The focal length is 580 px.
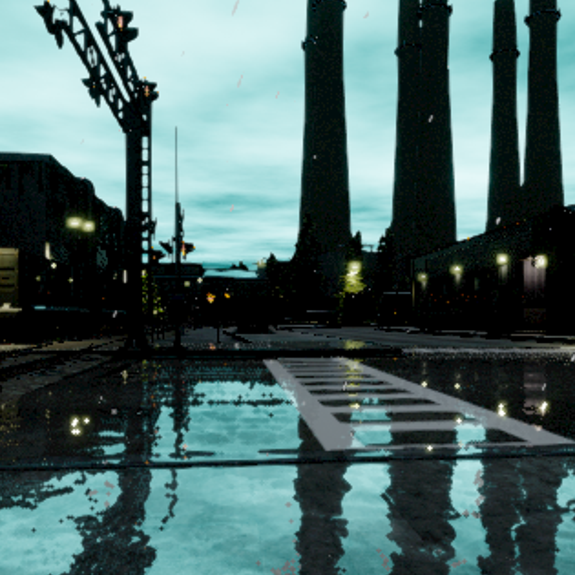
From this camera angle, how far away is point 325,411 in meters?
8.54

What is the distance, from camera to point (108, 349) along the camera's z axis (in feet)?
67.5

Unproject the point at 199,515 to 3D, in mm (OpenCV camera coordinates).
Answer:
(-497, 1308, 3258)

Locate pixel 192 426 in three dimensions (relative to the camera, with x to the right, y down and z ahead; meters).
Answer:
(-1.21, 1.81, 7.41)

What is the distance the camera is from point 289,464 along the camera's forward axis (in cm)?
440

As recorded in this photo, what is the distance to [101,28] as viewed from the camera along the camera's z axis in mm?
13825

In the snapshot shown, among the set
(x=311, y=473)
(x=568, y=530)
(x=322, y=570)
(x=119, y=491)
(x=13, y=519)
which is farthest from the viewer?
(x=311, y=473)

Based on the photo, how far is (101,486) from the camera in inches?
151

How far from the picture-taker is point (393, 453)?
464 cm

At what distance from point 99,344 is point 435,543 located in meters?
22.0

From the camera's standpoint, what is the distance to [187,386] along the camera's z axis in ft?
38.7

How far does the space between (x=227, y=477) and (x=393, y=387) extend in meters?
7.82

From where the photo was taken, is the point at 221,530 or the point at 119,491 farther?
the point at 119,491

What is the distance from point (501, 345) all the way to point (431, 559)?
2741cm

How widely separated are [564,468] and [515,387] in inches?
298

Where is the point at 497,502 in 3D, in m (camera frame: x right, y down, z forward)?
(1.27, 1.32, 3.45)

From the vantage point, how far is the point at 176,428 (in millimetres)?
7292

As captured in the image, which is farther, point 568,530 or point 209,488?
point 209,488

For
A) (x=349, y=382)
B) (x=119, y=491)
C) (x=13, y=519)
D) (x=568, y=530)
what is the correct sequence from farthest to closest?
(x=349, y=382) > (x=119, y=491) > (x=13, y=519) > (x=568, y=530)

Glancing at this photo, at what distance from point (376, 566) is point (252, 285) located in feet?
126

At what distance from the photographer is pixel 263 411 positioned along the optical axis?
337 inches

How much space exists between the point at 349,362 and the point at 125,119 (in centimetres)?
1174

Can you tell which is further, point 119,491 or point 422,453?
point 422,453
